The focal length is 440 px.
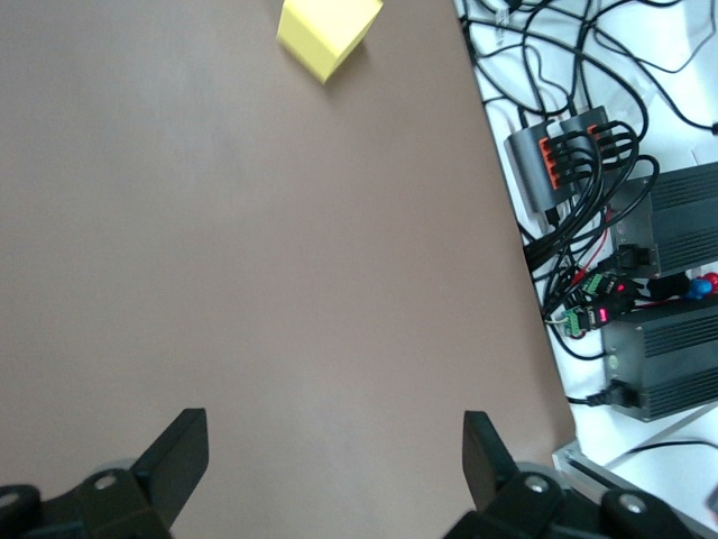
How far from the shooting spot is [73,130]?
0.366 meters

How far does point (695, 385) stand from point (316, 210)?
47.5cm

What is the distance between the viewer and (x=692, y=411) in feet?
1.907

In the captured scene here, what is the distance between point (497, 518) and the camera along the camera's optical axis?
0.287 feet

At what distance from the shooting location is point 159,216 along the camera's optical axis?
0.388 metres

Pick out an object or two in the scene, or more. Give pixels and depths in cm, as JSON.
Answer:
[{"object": "yellow block", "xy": [329, 34], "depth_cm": 36.7}]

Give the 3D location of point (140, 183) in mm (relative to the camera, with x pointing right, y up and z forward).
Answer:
(-196, 80, 382)

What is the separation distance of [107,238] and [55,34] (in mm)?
172

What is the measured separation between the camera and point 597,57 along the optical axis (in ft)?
1.721

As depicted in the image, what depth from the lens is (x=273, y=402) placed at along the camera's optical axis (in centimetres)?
42.4

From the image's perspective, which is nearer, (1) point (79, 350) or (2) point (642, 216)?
(1) point (79, 350)

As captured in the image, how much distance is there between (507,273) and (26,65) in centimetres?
49.4

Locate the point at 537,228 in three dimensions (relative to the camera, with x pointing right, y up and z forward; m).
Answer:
(0.206, 0.054, 0.509)

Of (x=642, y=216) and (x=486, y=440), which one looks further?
(x=642, y=216)

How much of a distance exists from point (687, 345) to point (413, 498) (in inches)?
13.99

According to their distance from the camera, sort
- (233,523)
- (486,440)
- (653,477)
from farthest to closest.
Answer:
(653,477), (233,523), (486,440)

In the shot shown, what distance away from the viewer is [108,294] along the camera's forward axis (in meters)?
0.378

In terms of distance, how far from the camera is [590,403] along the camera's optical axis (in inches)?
20.68
